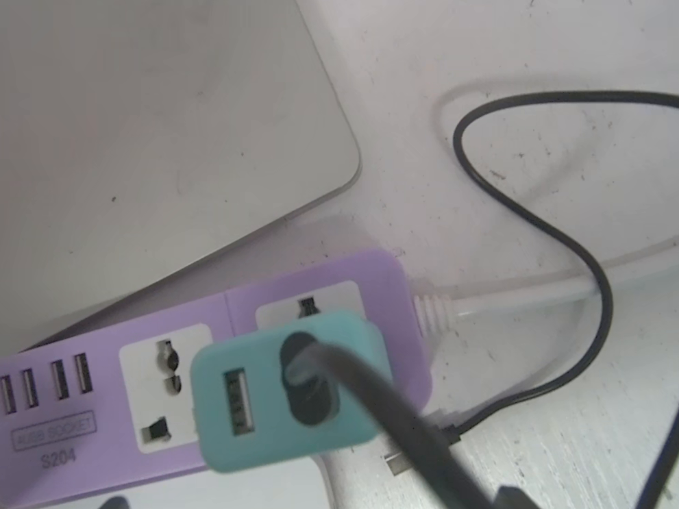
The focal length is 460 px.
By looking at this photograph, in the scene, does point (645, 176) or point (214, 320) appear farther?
point (645, 176)

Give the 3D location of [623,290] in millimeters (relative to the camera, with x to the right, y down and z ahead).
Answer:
(90, 11, 168)

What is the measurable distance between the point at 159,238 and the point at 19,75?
0.092 meters

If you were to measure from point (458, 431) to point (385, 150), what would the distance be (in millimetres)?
95

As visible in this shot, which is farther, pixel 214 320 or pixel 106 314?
pixel 106 314

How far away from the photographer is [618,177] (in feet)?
0.564

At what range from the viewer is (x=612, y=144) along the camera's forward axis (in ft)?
0.566

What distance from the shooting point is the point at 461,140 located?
0.174 metres

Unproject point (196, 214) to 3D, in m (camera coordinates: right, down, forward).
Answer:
(-0.053, -0.014, 0.164)

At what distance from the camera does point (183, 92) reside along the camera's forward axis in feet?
0.554

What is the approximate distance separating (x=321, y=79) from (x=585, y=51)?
0.091 meters

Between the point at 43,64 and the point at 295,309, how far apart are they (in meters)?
0.142

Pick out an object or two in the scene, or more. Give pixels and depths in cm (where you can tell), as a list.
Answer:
- teal charger (283, 401)
- purple power strip (83, 443): 14.4 cm

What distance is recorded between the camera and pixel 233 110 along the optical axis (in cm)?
16.8

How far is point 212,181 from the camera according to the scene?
16.6 centimetres

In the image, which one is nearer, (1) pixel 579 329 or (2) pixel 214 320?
(2) pixel 214 320

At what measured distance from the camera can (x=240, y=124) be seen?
0.168 metres

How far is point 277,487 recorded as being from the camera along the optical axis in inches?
6.39
